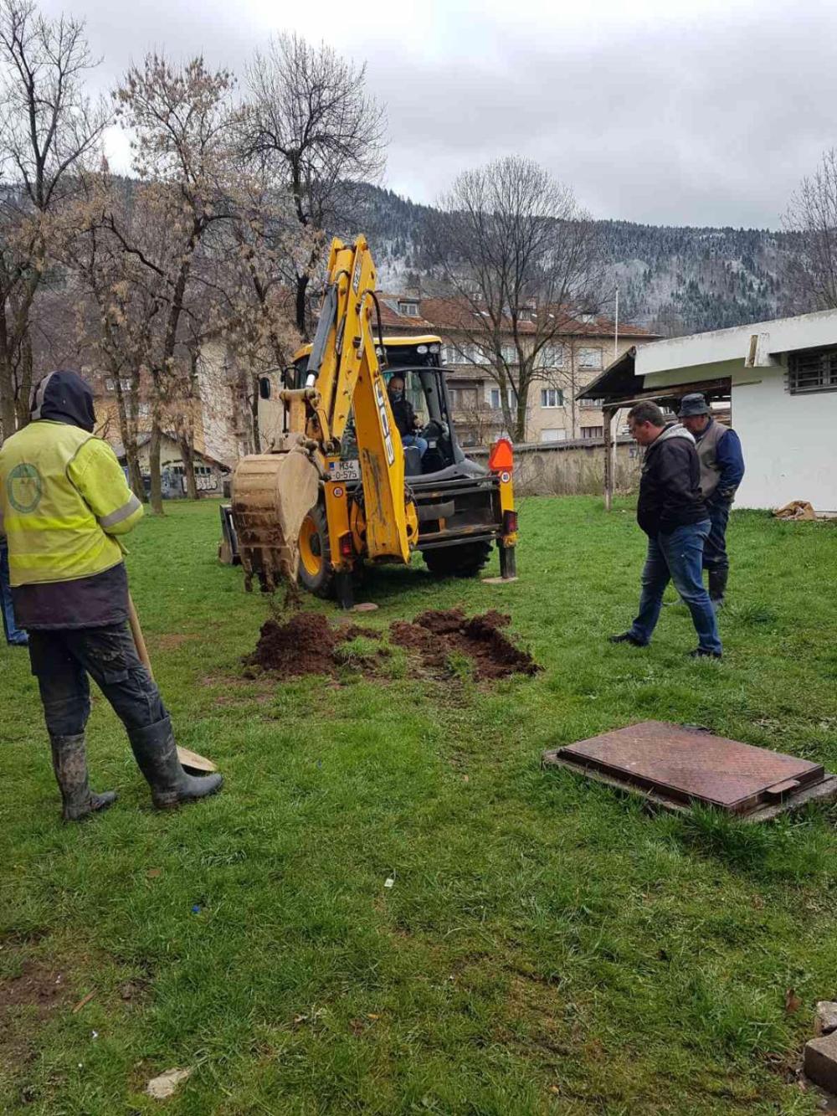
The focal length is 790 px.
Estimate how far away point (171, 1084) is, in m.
2.371
